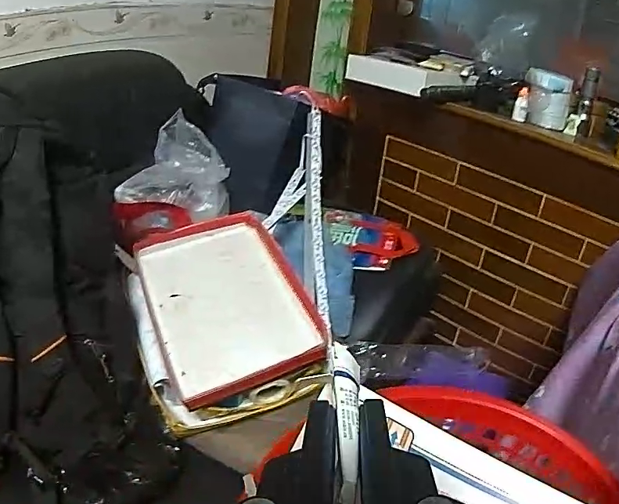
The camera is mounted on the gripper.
> Looking at this photo, is the flat white box at (x=496, y=488) farther from the camera than the red basket at (x=600, y=473)?
no
> Estimate how far from the lens the point at (x=214, y=168) is.
34.5 inches
> Report the depth value at the point at (x=586, y=150).
30.5 inches
> Depth reading at the point at (x=168, y=466)?
21.1 inches
> Which object, the point at (x=248, y=295) or the point at (x=472, y=273), has more distance to the camera?
the point at (x=472, y=273)
> How far into the scene is the point at (x=291, y=43), counting from the camera?
48.5 inches
